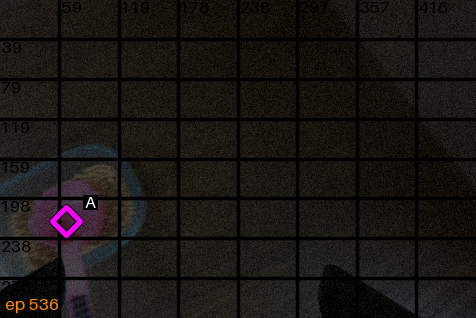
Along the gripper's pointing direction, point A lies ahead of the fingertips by 8 in.
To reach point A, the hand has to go left.
